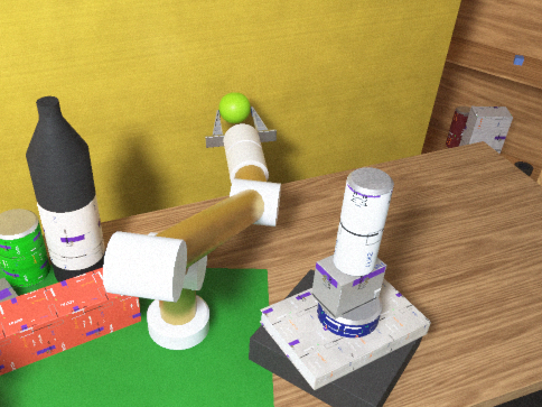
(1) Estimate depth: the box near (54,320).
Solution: 0.81 m or so.
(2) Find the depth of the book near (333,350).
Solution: Its depth is about 0.80 m.
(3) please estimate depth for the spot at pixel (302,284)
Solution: Maybe 0.93 m.
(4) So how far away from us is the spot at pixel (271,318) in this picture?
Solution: I'd say 0.84 m.
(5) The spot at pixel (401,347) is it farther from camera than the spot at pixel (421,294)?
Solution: no
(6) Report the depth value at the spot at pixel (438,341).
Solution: It's about 0.92 m away.
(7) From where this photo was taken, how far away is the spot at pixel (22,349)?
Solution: The camera is 0.81 m from the spot at pixel (22,349).
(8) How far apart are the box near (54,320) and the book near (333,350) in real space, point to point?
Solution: It comes to 0.38 m.
